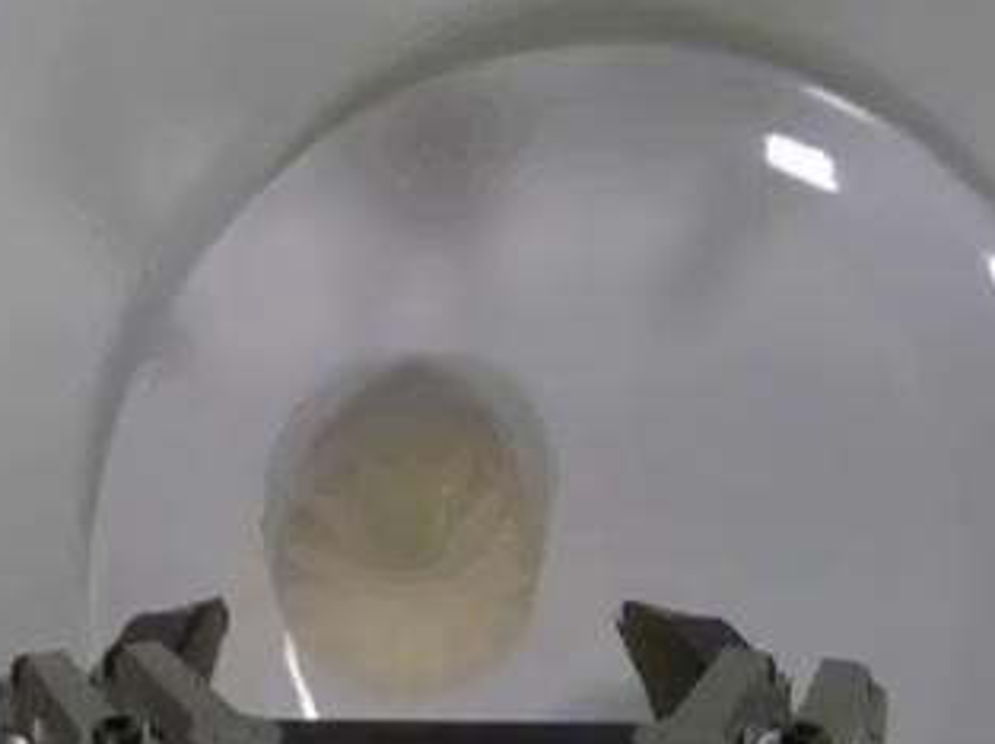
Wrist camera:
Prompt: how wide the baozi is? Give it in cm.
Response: 7.9 cm

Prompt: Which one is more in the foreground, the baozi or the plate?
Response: The baozi

